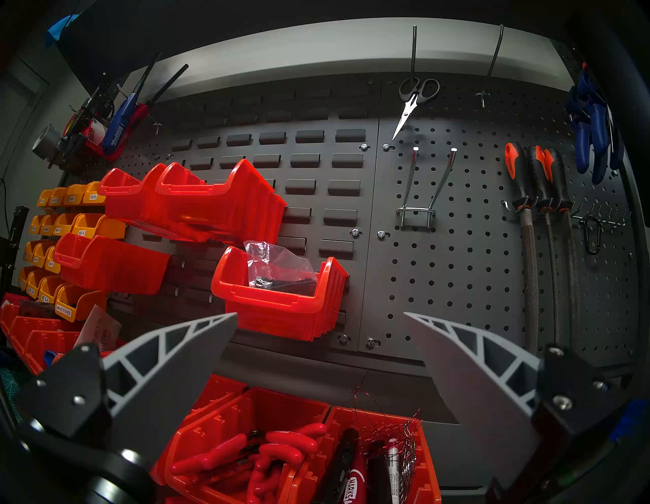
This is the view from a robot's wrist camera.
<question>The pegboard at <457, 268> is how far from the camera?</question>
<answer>12.8 inches</answer>
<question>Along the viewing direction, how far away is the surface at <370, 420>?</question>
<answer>10.7 inches</answer>
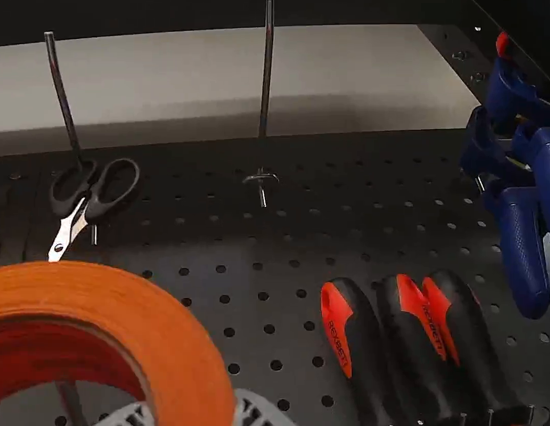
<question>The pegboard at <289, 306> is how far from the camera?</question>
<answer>12.7 inches</answer>
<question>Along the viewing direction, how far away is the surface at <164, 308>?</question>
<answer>5.1 inches</answer>
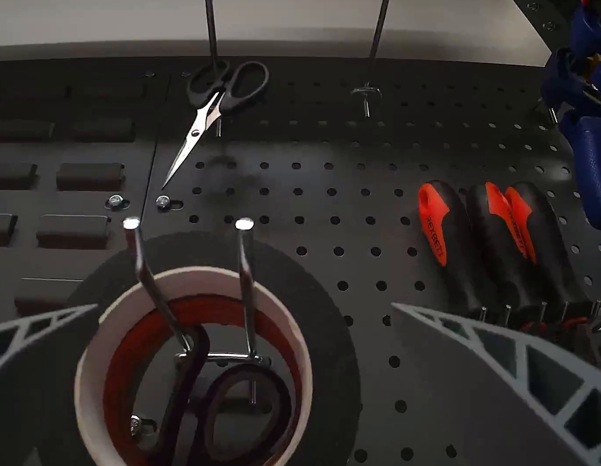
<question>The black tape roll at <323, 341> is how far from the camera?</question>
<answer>6.0 inches</answer>
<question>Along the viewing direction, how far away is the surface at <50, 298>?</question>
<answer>10.0 inches</answer>
